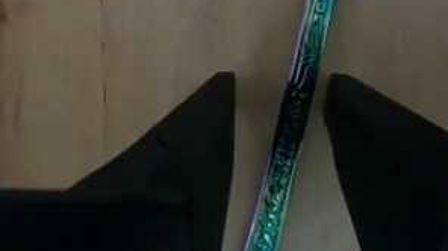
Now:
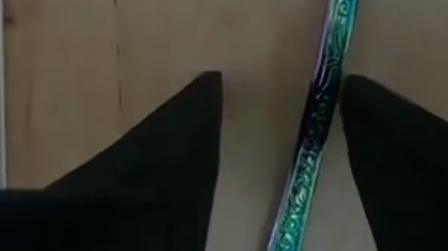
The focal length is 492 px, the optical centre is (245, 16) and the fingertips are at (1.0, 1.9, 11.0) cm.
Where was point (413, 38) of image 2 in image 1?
[394, 38]
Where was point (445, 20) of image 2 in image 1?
[428, 20]
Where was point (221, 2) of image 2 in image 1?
[202, 1]
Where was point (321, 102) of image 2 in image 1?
[297, 100]
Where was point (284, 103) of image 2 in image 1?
[262, 101]
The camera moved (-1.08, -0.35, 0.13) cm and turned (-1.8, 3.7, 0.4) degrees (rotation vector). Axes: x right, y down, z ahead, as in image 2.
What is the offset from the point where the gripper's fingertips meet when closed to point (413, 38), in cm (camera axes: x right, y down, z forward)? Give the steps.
In image 1: (394, 38)
Lens distortion: small
Without the rotation = (394, 38) rotated by (1.8, -3.7, -0.4) degrees = (360, 21)
Shift in x = 360 - 413 = -53 px
Pixels from centre = 360 - 245 = 115 px
Depth = (focal length * move right - pixels from centre * move ahead) / shift = (492 * (-1.08) - 115 * 0.13) / (-53) = (-531.36 - 14.95) / (-53) = -546.31 / (-53) = 10.3 cm
Right of the camera = (x - centre x) * depth / focal length = (413 - 245) * 10.3 / 492 = 3.5 cm
Down from the camera = (y - centre y) * depth / focal length = (38 - 16) * 10.3 / 492 = 0.5 cm
From the fingertips = (right, down, depth) - fingertips = (3.5, 0.5, 10.3) - (1.0, 1.9, 11.0) = (2.5, -1.4, -0.7) cm
Between the fingers? maybe
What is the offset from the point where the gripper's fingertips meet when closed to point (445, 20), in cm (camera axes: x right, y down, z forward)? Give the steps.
In image 1: (428, 20)
Lens distortion: small
Without the rotation = (428, 20) rotated by (1.8, -3.7, -0.4) degrees = (393, 3)
Shift in x = 393 - 445 = -52 px
Pixels from centre = 393 - 245 = 148 px
Depth = (focal length * move right - pixels from centre * move ahead) / shift = (492 * (-1.08) - 148 * 0.13) / (-52) = (-531.36 - 19.24) / (-52) = -550.6 / (-52) = 10.6 cm
Right of the camera = (x - centre x) * depth / focal length = (445 - 245) * 10.6 / 492 = 4.3 cm
Down from the camera = (y - centre y) * depth / focal length = (20 - 16) * 10.6 / 492 = 0.1 cm
From the fingertips = (right, down, depth) - fingertips = (4.3, 0.1, 10.6) - (1.0, 1.9, 11.0) = (3.3, -1.8, -0.4) cm
Between the fingers? no
